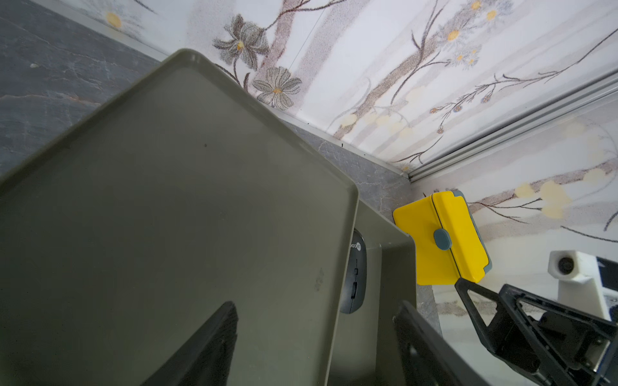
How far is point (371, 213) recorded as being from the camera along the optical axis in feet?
0.88

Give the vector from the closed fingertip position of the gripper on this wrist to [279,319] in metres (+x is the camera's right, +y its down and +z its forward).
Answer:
(-0.023, 0.032, 0.052)

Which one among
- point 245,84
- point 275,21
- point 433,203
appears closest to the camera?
point 275,21

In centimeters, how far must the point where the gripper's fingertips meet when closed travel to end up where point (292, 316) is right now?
6.8

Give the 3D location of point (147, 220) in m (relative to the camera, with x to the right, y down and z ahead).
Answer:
(-0.094, 0.016, 0.122)

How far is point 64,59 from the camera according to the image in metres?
0.29

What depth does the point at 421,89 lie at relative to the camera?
0.53 metres

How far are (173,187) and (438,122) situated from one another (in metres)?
0.69

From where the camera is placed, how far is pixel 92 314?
99mm

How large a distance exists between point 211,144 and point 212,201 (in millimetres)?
41

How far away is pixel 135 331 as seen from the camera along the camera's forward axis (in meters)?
0.10

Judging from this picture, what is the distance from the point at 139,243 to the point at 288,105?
466 millimetres

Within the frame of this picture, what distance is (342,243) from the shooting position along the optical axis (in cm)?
20.2

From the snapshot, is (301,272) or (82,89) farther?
(82,89)

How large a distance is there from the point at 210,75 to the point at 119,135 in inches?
3.17

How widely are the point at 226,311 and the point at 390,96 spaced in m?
0.57

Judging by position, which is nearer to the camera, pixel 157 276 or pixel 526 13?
pixel 157 276

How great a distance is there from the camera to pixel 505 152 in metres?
0.64

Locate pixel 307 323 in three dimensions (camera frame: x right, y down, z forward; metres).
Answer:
(-0.005, 0.091, 0.157)

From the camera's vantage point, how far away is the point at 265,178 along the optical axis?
177 millimetres

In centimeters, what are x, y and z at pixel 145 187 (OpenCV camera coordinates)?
(-9.9, -0.2, 12.7)

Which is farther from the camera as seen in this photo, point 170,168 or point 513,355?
point 513,355

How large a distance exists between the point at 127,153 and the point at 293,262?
126mm

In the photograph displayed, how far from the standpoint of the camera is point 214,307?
0.418ft

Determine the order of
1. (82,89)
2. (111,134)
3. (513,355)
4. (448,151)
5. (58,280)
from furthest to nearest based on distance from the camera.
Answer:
(448,151)
(82,89)
(513,355)
(111,134)
(58,280)

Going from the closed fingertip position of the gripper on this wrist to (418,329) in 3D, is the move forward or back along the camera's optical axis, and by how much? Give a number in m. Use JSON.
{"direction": "back", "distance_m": 0.020}

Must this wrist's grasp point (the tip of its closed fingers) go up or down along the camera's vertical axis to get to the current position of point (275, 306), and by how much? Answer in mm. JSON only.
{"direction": "down", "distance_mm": 24}
